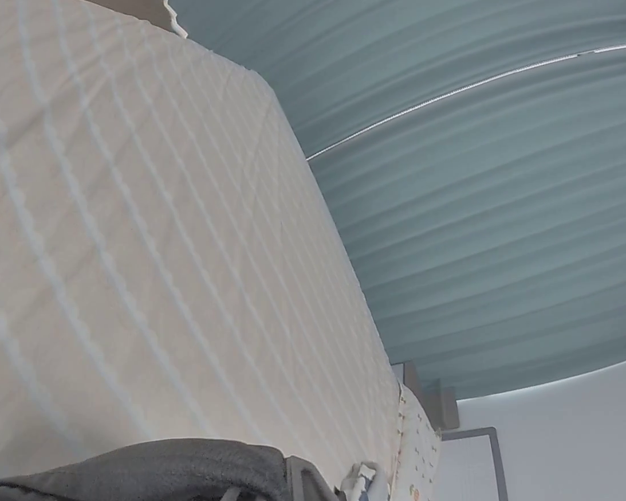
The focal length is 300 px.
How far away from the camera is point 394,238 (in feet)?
5.199

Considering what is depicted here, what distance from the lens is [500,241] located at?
141.9cm

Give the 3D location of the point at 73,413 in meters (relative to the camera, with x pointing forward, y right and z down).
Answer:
(0.210, -0.243, 0.156)

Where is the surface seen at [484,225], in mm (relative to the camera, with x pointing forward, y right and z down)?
(1430, 869, -151)

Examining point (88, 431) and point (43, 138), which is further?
point (43, 138)

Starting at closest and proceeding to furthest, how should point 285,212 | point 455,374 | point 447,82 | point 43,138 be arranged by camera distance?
point 43,138 → point 285,212 → point 447,82 → point 455,374

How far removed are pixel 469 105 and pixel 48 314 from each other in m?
1.675

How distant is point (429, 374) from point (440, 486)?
72.0 centimetres

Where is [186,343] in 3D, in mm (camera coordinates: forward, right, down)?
(386, -181, 130)

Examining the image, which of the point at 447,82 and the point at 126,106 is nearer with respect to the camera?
the point at 126,106

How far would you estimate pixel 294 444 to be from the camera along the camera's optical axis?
0.511 metres

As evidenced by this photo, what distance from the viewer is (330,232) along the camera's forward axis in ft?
3.969

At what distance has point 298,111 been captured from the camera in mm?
1556

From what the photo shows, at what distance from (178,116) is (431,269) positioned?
1398mm

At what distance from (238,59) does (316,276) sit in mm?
1407

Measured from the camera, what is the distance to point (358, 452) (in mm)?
750

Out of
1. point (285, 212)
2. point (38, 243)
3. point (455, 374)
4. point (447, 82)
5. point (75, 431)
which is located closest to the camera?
point (75, 431)

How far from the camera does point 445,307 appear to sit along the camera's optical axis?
159.1cm

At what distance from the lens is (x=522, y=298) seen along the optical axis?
1443 millimetres

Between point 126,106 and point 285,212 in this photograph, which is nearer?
point 126,106

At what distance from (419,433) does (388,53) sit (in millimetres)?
1802

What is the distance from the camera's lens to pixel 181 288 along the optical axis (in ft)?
1.375

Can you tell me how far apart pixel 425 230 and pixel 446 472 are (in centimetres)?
123.9
